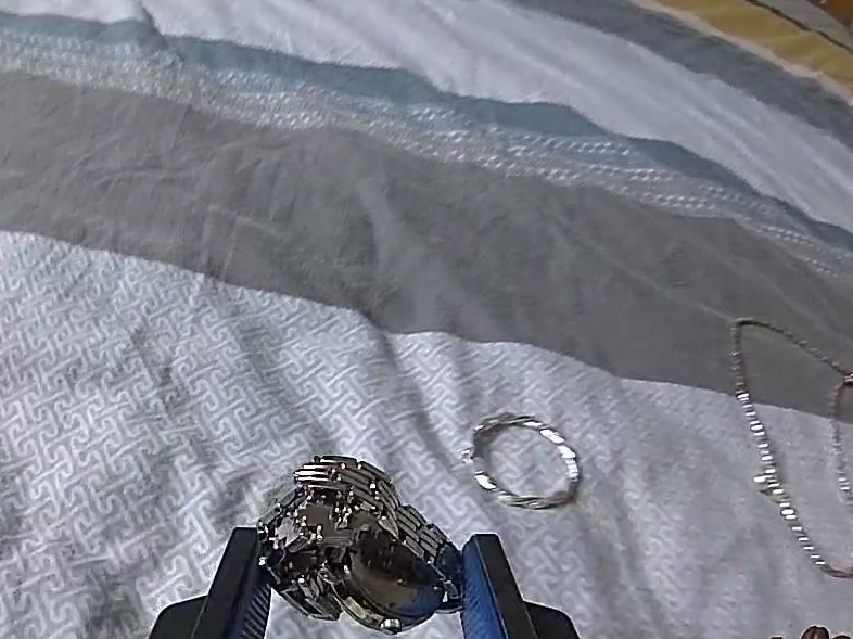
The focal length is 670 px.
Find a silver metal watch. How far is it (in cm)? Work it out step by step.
Location: (340, 547)
Opposite edges: (291, 491), (418, 623)
Size in the image = √((418 - 291)² + (623 - 491)²) = 183 px
Actual size ≈ 3.5 cm
Distance = focal length × actual size / size in the image = 670 × 3.5 / 183 = 12.8 cm
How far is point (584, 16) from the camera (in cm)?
72.2
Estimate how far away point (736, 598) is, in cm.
19.6
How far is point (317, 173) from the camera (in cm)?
32.6
